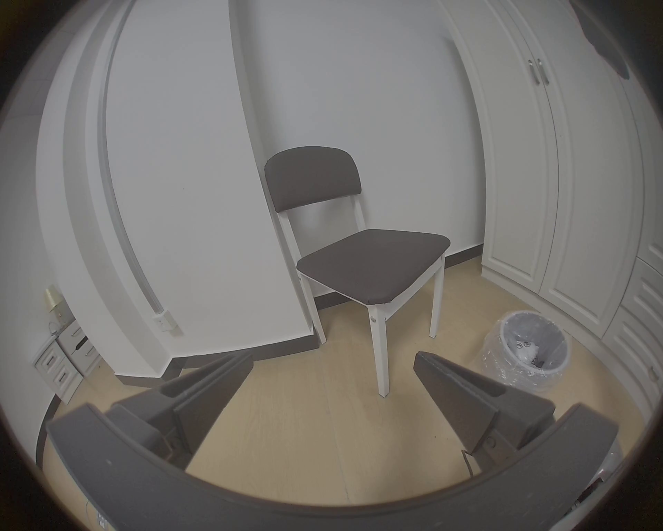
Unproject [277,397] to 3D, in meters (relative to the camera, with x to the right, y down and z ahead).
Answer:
(-0.207, 0.501, 0.572)

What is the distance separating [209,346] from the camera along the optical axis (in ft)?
2.29

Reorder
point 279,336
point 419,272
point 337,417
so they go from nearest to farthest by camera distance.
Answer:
point 419,272 → point 337,417 → point 279,336

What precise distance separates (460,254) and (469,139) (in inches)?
30.16

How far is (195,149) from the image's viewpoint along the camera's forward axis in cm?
41.5

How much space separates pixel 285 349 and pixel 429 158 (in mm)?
1222

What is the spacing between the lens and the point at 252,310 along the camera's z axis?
2.157ft

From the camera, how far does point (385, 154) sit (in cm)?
77.6

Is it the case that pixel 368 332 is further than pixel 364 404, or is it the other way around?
pixel 368 332

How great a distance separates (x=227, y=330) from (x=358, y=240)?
2.162ft

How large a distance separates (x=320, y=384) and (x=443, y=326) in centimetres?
58.3

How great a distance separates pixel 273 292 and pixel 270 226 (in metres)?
0.24

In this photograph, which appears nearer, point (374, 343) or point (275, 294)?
point (374, 343)

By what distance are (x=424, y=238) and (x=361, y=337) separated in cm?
51.0

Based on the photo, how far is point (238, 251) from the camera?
1.859 feet

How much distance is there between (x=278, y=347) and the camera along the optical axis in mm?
736

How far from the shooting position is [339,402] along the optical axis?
0.52 metres

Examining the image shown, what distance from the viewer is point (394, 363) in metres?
0.61

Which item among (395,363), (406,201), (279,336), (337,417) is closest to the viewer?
(337,417)

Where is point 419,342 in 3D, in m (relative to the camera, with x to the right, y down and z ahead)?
(0.369, 0.317, 0.665)

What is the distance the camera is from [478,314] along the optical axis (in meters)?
0.69

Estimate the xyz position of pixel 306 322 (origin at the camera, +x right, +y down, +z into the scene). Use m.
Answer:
(-0.103, 0.229, 0.716)
